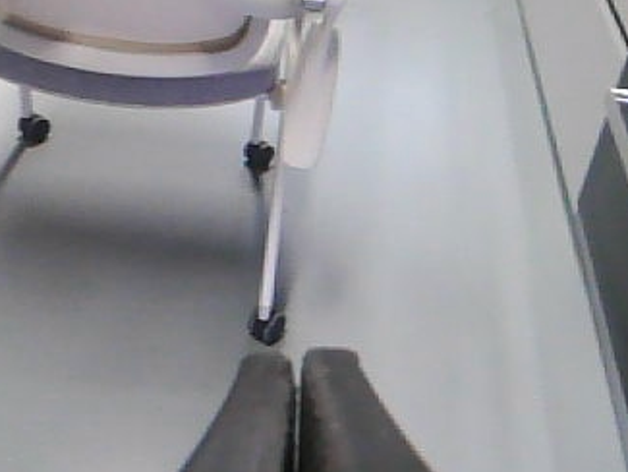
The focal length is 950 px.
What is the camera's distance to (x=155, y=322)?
58.08 inches

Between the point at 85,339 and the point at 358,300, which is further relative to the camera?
the point at 358,300

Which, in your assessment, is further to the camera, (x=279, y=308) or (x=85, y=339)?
(x=279, y=308)

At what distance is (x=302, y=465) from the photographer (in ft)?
0.357

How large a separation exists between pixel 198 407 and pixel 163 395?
0.053 metres

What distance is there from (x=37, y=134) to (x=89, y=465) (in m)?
0.811

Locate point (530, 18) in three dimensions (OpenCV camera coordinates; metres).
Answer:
(0.579, -0.583, 2.546)

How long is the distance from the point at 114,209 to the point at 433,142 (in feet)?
2.387

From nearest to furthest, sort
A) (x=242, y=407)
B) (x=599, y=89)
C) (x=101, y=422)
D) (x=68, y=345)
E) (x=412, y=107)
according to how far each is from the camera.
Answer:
(x=242, y=407)
(x=101, y=422)
(x=68, y=345)
(x=599, y=89)
(x=412, y=107)

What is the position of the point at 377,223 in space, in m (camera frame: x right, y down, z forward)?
(0.118, -0.023, 1.771)

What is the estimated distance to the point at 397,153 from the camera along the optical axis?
199.1 cm

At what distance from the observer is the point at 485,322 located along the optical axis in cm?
158.6

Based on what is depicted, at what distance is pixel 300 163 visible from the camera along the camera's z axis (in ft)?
4.238

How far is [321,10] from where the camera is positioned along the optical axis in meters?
1.200

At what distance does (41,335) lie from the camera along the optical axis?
1417 millimetres

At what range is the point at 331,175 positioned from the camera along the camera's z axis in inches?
74.35

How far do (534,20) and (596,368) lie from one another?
4.028 feet

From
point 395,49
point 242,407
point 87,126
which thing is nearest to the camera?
point 242,407

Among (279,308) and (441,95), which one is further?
(441,95)

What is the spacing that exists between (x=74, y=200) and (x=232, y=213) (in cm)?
28.5

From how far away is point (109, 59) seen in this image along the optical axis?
1.192m

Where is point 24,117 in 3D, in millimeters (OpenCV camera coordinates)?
(-560, -230, 1828)

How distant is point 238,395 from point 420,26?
2.552 meters
